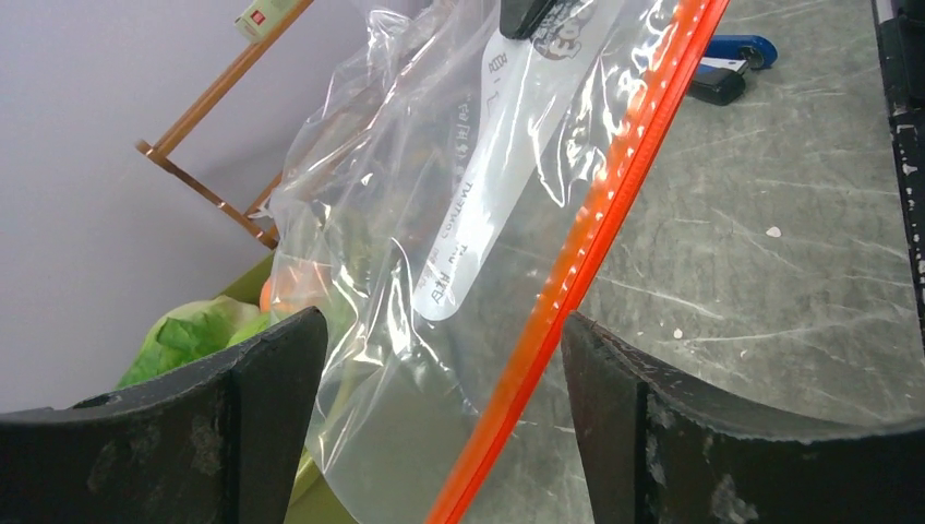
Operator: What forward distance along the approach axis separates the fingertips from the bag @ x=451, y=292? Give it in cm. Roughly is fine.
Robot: Roughly 2 cm.
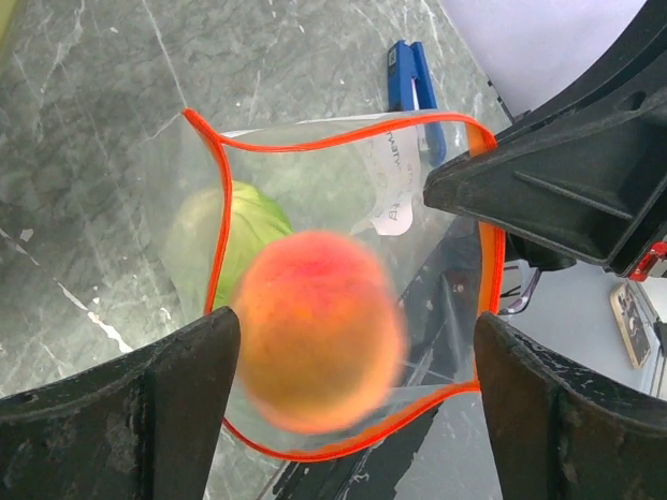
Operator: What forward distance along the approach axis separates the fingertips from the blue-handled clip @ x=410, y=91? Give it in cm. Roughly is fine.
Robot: Roughly 41 cm.
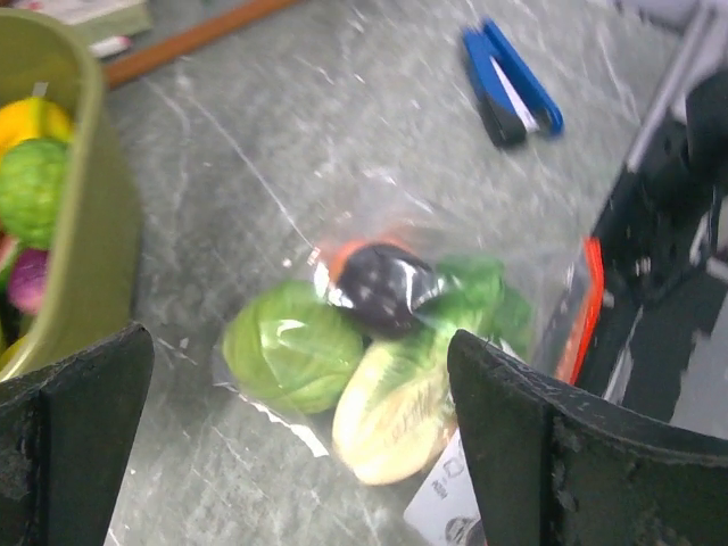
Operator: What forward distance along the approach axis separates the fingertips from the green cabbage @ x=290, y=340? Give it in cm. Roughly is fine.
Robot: Roughly 9 cm.
